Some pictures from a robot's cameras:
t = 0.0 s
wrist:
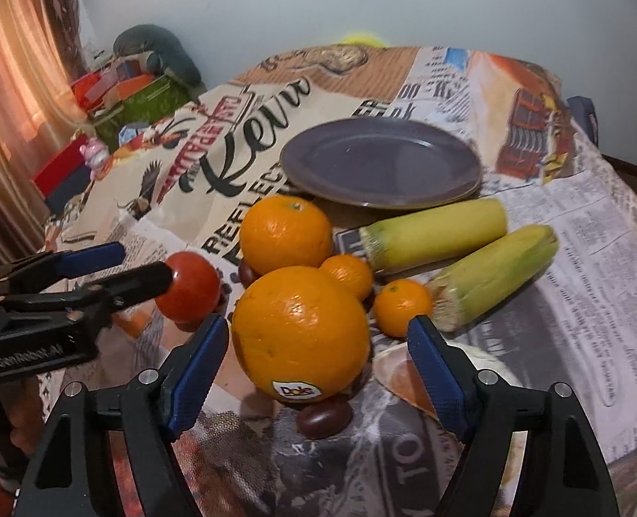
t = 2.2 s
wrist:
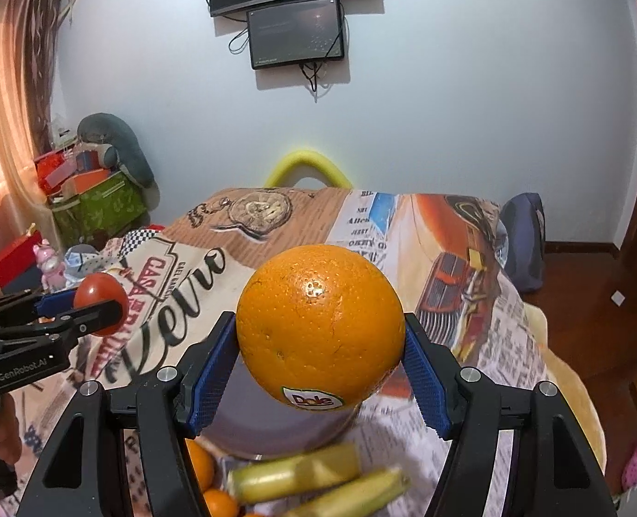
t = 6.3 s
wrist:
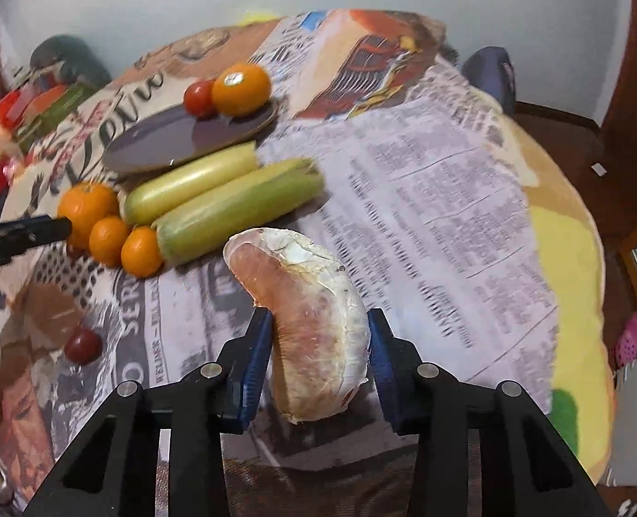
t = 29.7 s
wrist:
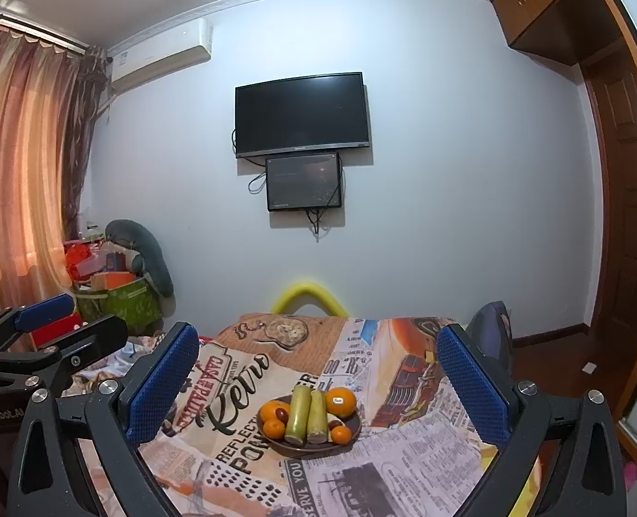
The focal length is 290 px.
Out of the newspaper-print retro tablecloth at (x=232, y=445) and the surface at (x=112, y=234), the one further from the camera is the surface at (x=112, y=234).
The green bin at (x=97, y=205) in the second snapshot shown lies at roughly 112.5 cm from the camera.
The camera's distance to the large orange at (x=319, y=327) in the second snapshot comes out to 8.6 cm.
